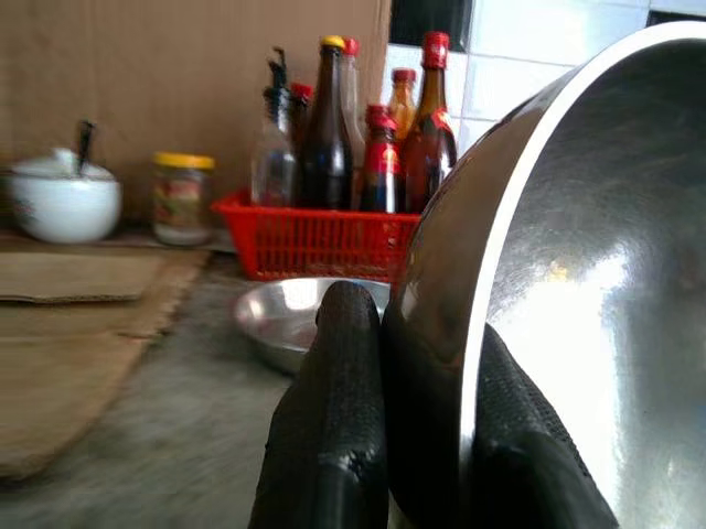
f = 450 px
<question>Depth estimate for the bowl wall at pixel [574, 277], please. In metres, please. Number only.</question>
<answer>0.147</answer>
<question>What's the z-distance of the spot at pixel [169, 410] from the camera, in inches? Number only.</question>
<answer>9.4</answer>
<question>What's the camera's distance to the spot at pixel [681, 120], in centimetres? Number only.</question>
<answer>11.9</answer>
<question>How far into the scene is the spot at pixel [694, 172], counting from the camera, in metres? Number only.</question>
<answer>0.134</answer>
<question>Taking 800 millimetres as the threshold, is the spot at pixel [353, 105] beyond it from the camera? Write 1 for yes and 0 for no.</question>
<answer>0</answer>
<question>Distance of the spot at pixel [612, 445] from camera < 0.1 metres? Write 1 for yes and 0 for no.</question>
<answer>0</answer>
